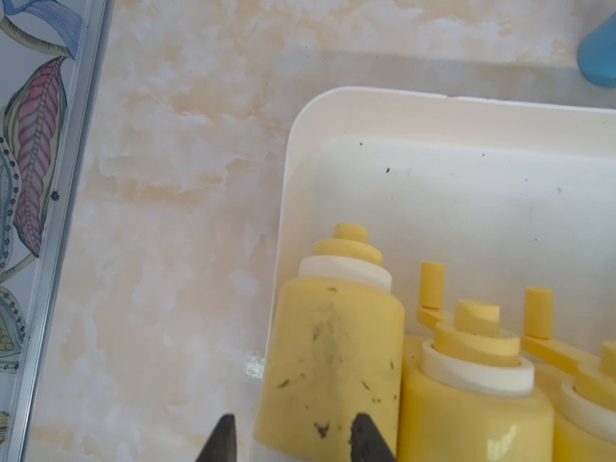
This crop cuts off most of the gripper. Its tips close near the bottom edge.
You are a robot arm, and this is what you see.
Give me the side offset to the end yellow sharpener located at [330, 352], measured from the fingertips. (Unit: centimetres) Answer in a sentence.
The left/right displacement of the end yellow sharpener located at [330, 352] relative to the tool tip is 1.0 centimetres to the right.
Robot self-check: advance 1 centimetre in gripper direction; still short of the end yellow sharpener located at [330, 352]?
Yes
